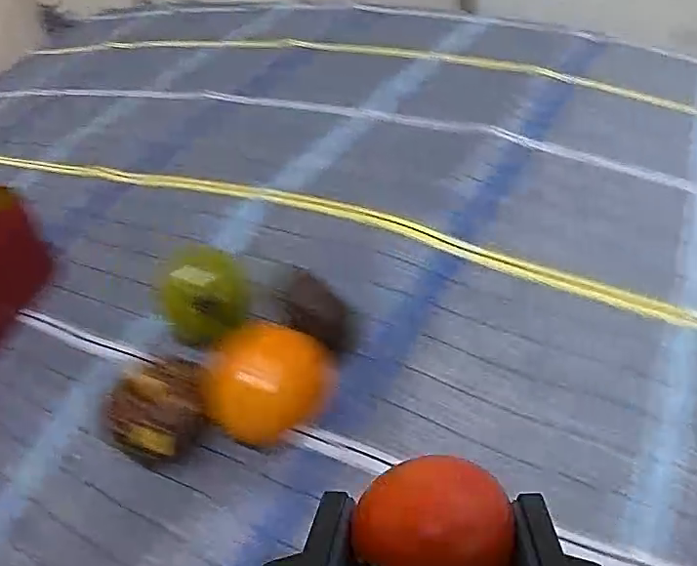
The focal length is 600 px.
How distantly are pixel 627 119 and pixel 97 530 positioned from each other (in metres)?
0.357

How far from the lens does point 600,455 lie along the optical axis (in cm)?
17.3

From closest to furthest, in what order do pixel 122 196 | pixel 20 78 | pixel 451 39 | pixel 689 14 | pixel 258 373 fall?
pixel 258 373 < pixel 122 196 < pixel 451 39 < pixel 20 78 < pixel 689 14

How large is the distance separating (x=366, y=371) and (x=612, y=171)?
0.182 metres

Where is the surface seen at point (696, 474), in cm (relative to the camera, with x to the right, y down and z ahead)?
(11.1, 6.0, 16.1)

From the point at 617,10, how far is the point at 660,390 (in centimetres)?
71.9

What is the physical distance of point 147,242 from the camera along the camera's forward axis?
0.292 meters

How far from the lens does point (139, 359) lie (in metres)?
0.231

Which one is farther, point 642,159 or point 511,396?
point 642,159

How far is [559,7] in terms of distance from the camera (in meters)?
0.755

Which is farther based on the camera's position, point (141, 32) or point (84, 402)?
point (141, 32)

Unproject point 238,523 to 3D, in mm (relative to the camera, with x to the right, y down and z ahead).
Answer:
(-35, 73, 173)

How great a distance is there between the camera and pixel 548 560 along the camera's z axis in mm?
85

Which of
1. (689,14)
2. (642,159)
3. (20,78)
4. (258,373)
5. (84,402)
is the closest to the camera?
(258,373)

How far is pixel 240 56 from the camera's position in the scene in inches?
19.15

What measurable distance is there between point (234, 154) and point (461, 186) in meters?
0.137

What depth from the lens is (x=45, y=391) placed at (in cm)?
22.5

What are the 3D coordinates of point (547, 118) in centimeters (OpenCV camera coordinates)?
(11.8, -10.3, 34.4)

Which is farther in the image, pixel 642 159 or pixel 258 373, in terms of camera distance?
pixel 642 159

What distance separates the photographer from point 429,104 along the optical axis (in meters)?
0.367

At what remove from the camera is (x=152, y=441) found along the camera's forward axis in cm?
18.4

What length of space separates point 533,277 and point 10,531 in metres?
0.227

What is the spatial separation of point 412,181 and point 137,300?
14.5 cm
